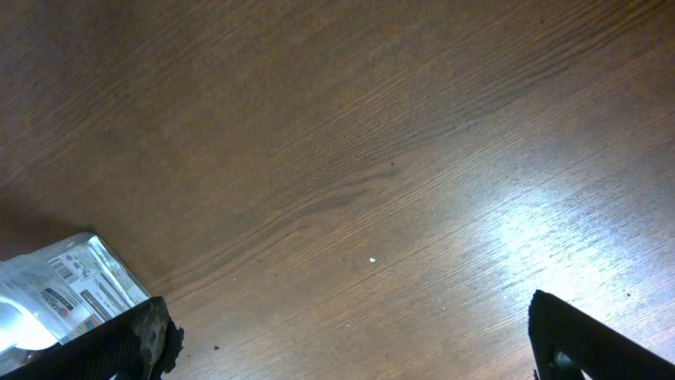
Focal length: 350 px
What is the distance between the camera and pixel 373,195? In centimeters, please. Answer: Roughly 30.7 cm.
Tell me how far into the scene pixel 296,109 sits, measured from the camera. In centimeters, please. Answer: Roughly 29.1 cm.
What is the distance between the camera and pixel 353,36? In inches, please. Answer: Roughly 10.9 in.
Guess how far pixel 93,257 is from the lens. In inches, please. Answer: Roughly 12.1 in.
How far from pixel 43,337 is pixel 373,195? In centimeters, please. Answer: Roughly 26.7 cm.
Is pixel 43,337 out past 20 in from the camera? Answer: No.
